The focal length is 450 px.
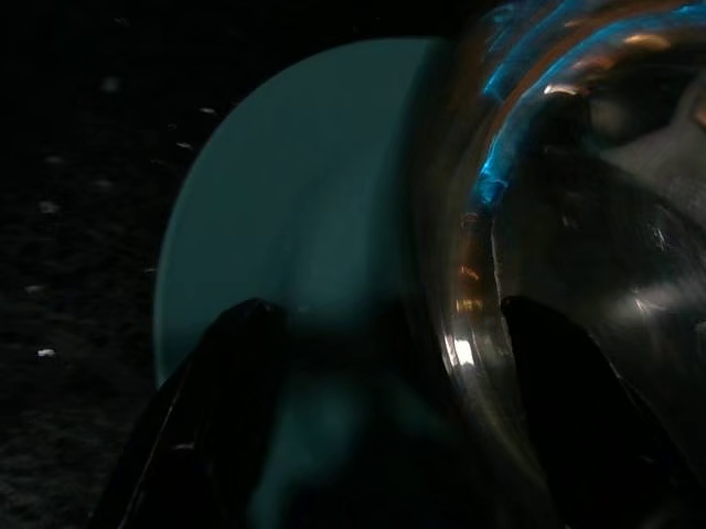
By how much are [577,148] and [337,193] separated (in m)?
0.07

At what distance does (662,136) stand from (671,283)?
41mm

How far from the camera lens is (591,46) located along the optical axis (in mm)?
117

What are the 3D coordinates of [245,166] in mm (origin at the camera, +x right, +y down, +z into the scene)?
(-26, -22, 104)

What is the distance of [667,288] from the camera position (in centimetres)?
11.5

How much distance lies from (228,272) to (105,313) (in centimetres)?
3.5

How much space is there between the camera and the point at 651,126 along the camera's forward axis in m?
0.12

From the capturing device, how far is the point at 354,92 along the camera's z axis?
0.11 metres

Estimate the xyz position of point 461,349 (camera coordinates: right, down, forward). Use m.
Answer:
(0.024, 0.020, 0.102)

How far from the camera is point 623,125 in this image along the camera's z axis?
0.398ft

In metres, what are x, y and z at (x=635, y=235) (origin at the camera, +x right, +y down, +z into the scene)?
(0.074, -0.007, 0.117)

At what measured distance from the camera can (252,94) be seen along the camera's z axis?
4.23 inches

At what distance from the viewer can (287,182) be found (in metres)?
0.11

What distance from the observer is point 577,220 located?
0.12 meters

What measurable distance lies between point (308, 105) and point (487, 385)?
0.08m

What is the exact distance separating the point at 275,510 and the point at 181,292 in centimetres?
4.8

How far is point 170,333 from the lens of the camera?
9.3cm

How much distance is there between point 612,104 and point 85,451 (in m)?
0.16
